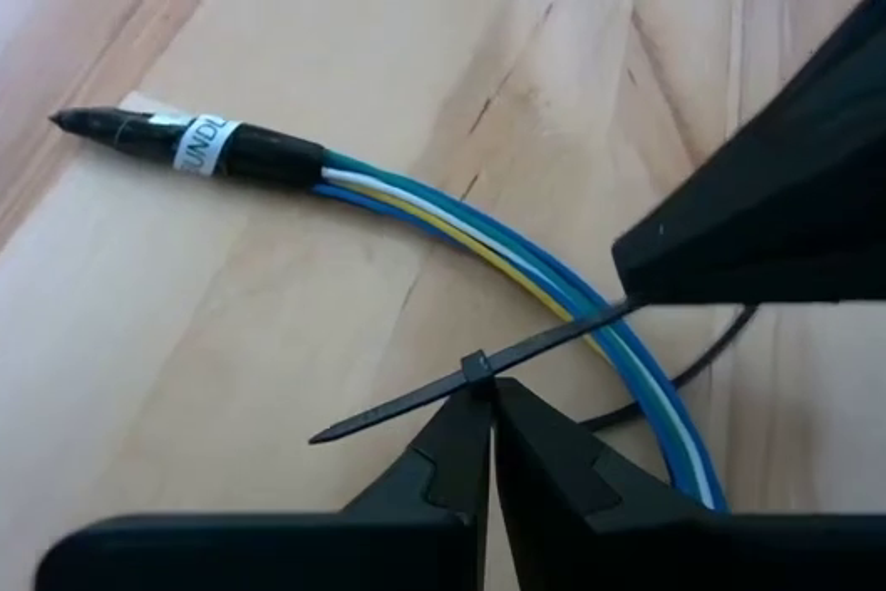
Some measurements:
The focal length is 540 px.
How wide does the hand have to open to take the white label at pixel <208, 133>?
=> 1.1 cm
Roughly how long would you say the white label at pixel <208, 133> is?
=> 1.7 cm
